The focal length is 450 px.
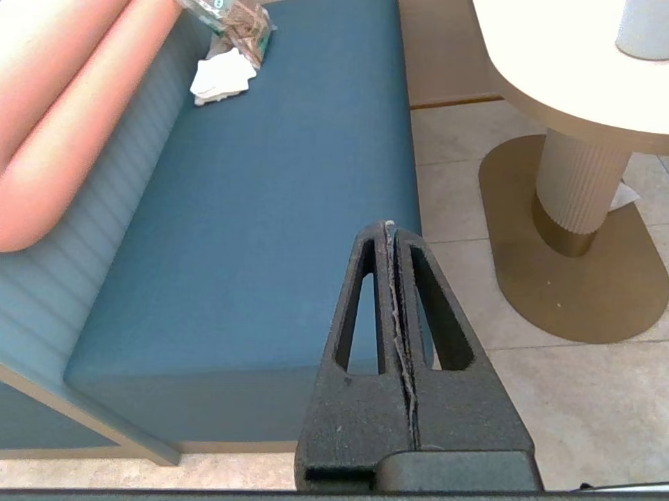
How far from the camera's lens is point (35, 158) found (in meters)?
0.563

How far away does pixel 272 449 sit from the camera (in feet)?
2.949

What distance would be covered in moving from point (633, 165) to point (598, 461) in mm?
870

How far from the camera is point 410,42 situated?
1463 millimetres

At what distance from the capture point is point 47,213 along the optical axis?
22.36 inches

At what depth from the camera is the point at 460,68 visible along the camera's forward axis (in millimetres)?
1532

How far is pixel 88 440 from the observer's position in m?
0.846

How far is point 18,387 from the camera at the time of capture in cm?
59.1

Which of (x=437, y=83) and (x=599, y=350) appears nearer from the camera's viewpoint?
(x=599, y=350)

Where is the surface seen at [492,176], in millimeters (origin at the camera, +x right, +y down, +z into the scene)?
(474, -222, 1359)

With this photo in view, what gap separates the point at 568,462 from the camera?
2.778 ft

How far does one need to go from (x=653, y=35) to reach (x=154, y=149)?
809 mm

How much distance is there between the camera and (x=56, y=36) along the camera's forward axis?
600 millimetres

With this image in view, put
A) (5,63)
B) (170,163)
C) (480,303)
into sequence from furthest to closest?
(480,303) → (170,163) → (5,63)

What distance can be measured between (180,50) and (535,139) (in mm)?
1064

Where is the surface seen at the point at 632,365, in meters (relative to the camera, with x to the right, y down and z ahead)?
(0.629, 0.244, 0.938)

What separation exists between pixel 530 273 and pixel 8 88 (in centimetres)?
107.6

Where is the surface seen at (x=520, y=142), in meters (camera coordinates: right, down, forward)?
(0.588, -0.341, 1.433)

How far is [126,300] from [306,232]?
0.285 meters

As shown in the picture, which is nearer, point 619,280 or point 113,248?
point 113,248

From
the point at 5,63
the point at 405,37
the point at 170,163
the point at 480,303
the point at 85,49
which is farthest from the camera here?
the point at 405,37

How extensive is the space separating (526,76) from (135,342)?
1.865 ft

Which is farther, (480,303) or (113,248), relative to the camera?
(480,303)
